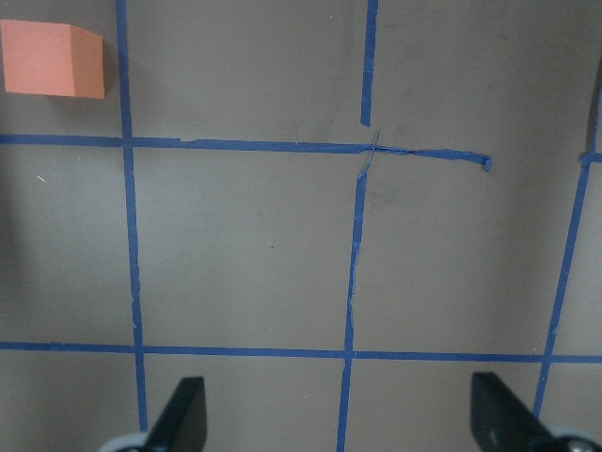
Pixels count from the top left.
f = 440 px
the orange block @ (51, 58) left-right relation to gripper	Left
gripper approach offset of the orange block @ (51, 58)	23.0 cm
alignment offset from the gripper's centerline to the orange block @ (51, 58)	Left by 23.0 cm; up by 17.9 cm
